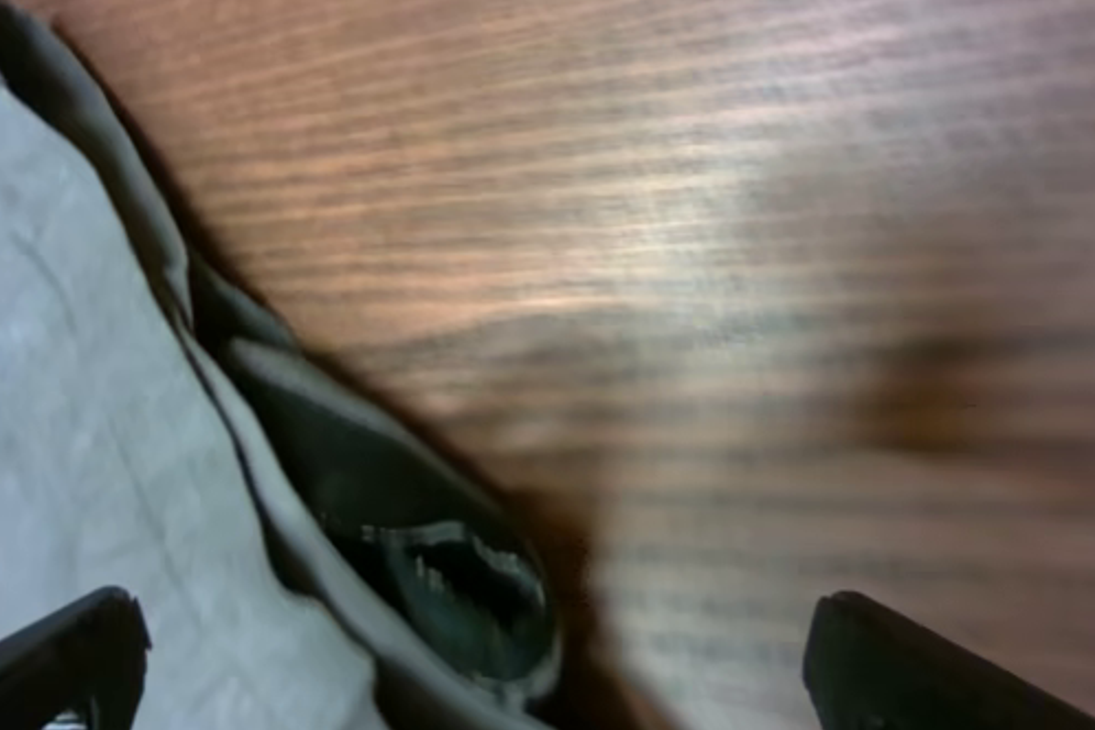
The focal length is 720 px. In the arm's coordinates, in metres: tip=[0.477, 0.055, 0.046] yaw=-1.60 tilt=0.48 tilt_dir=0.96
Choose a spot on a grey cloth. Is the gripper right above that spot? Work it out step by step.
Grey cloth: pixel (29, 460)
Where the gripper would land: (582, 500)
Gap right in the picture ≈ -0.165 m
Gap up in the picture ≈ -0.013 m, after correcting for the viewing angle (in raw pixels, the point is above the landing spot)
Picture right, in the arm's axes = (cos(yaw), sin(yaw)) = (cos(-1.60), sin(-1.60)) = (-0.029, -1.000)
Picture up, in the arm's axes = (-sin(yaw), cos(yaw)) = (1.000, -0.029)
Move = gap right × picture right + gap up × picture up = -0.165 × (-0.029, -1.000) + (-0.013) × (1.000, -0.029) = (-0.008, 0.165) m
New position = tip + move = (0.477, 0.055) + (-0.008, 0.165) = (0.469, 0.220) m
Distance to move = √((-0.008)² + 0.165²) = 0.165 m
Lined up (within 0.02 m)? 0.165 ≥ 0.02, so no
